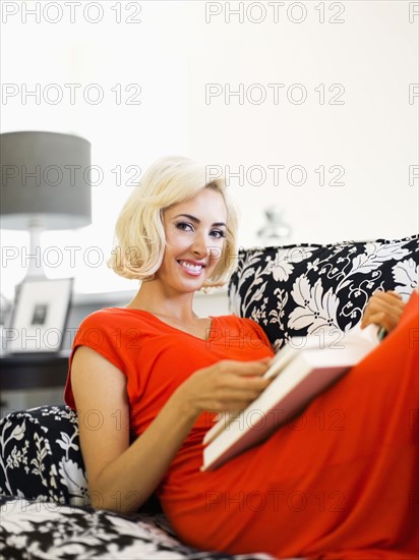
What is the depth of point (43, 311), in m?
2.623
